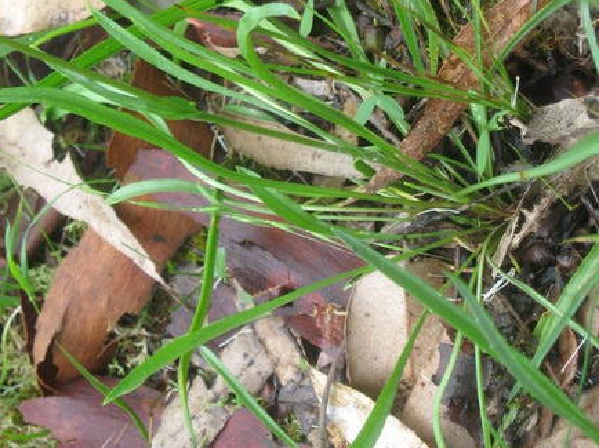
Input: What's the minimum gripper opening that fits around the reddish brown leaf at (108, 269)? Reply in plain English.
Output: Somewhere near 2.9 cm.
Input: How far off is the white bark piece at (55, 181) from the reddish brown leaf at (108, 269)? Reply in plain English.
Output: That's roughly 3.6 cm.
